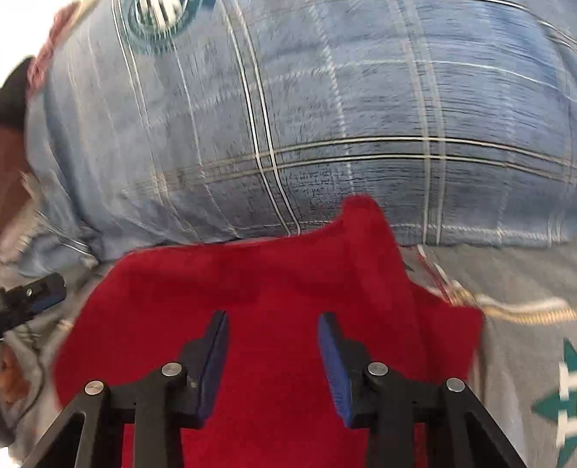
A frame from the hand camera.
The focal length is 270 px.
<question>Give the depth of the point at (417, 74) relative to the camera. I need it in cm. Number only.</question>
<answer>17.5</answer>
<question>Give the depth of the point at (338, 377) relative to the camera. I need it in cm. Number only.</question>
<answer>7.9</answer>
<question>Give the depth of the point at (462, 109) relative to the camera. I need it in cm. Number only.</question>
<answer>17.2</answer>
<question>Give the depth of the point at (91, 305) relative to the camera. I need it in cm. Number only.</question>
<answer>24.8</answer>
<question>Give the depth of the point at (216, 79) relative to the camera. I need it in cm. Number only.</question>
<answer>23.5</answer>
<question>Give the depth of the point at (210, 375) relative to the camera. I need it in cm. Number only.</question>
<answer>7.6</answer>
